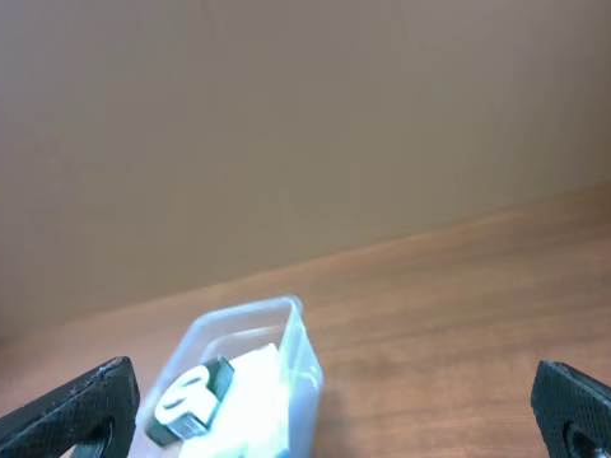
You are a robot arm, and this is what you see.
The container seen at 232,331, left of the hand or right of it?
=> left
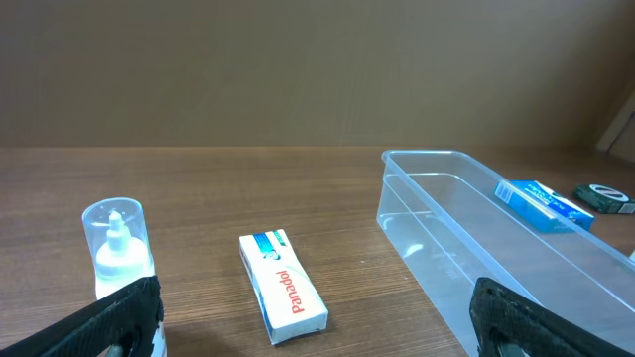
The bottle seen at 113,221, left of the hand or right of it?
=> left
